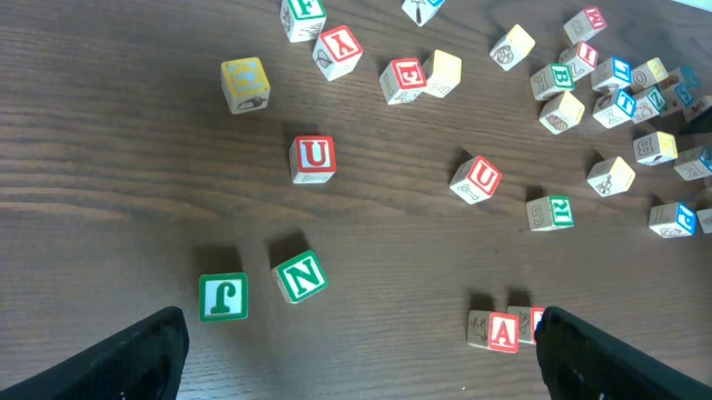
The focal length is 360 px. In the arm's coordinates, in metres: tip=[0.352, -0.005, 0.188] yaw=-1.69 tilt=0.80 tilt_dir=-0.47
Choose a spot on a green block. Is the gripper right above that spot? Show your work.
Green block: pixel (300, 276)
Where the gripper would land: (269, 312)
Error right in the picture ≈ 0.017 m
Error up in the picture ≈ 0.026 m
Picture right, in the arm's axes = (cos(yaw), sin(yaw)) = (cos(-1.69), sin(-1.69)) = (-0.119, -0.993)
Picture up, in the arm's axes = (-sin(yaw), cos(yaw)) = (0.993, -0.119)
Move = error right · picture right + error up · picture up = 0.017 · (-0.119, -0.993) + 0.026 · (0.993, -0.119) = (0.024, -0.020) m
Goal = tip + move = (0.352, -0.005) + (0.024, -0.020) = (0.376, -0.025) m
Distance to move = √(0.024² + (-0.020)²) = 0.031 m
Lined up (within 0.02 m)? 0.031 ≥ 0.02, so no
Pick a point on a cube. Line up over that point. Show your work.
Cube: pixel (313, 153)
Where the gripper would land: (269, 312)
Error right in the picture ≈ 0.021 m
Error up in the picture ≈ 0.119 m
Picture right, in the arm's axes = (cos(yaw), sin(yaw)) = (cos(-1.69), sin(-1.69)) = (-0.119, -0.993)
Picture up, in the arm's axes = (-sin(yaw), cos(yaw)) = (0.993, -0.119)
Move = error right · picture right + error up · picture up = 0.021 · (-0.119, -0.993) + 0.119 · (0.993, -0.119) = (0.116, -0.035) m
Goal = tip + move = (0.352, -0.005) + (0.116, -0.035) = (0.468, -0.040) m
Distance to move = √(0.116² + (-0.035)²) = 0.121 m
Lined up before the move (within 0.02 m)? 0.121 ≥ 0.02, so no
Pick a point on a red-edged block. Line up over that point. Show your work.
Red-edged block: pixel (503, 339)
Where the gripper would land: (269, 312)
Error right in the picture ≈ 0.189 m
Error up in the picture ≈ -0.020 m
Picture right, in the arm's axes = (cos(yaw), sin(yaw)) = (cos(-1.69), sin(-1.69)) = (-0.119, -0.993)
Picture up, in the arm's axes = (-sin(yaw), cos(yaw)) = (0.993, -0.119)
Move = error right · picture right + error up · picture up = 0.189 · (-0.119, -0.993) + (-0.020) · (0.993, -0.119) = (-0.042, -0.185) m
Goal = tip + move = (0.352, -0.005) + (-0.042, -0.185) = (0.310, -0.190) m
Distance to move = √((-0.042)² + (-0.185)²) = 0.190 m
Lined up before the move (within 0.02 m)? 0.190 ≥ 0.02, so no
